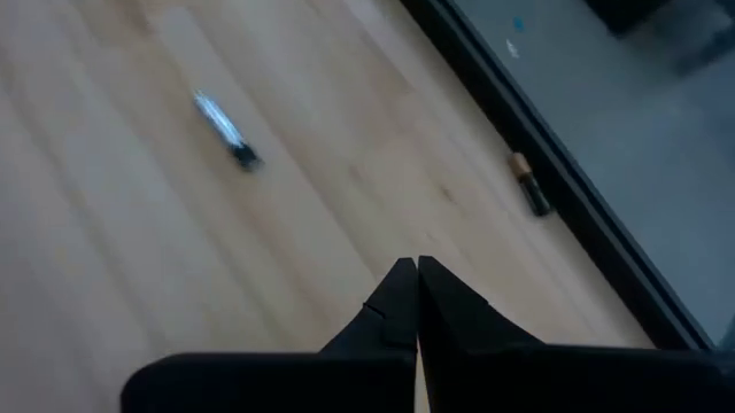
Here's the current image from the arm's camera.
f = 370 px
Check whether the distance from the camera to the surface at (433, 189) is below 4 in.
no
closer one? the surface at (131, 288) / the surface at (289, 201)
The surface at (131, 288) is the nearer one.
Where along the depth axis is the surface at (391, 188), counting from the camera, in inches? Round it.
Depth: 8 in.
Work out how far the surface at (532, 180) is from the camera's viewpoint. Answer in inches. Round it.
9 in or so.
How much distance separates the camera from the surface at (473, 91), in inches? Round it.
Looks like 10 in.
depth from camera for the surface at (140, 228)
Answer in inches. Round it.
I'd estimate 6 in.
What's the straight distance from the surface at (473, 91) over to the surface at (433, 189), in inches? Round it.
They're about 3 in apart.
